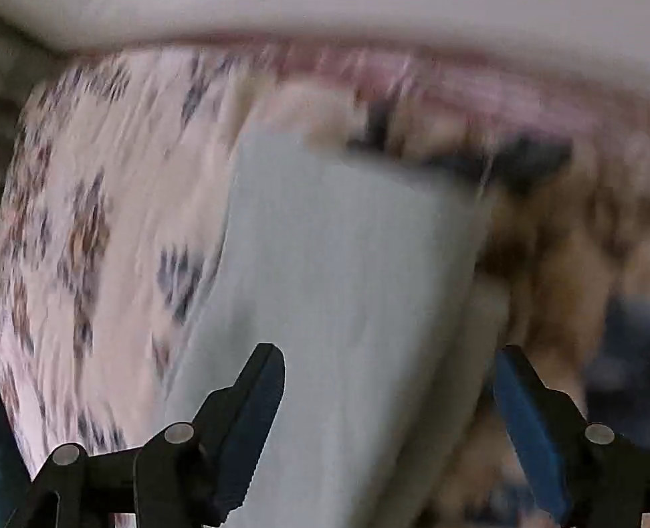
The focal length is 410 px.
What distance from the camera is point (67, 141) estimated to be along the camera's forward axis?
474 mm

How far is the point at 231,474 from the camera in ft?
0.243

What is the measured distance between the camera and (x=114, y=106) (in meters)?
0.385

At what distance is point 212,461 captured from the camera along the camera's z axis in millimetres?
71

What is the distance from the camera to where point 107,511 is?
0.065 metres

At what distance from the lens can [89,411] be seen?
1.195 feet

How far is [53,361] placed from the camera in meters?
0.444

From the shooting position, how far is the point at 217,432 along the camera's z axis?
0.077 metres

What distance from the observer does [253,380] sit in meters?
0.094

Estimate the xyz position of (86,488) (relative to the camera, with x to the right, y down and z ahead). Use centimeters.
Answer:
(-4.8, 4.3, 6.2)
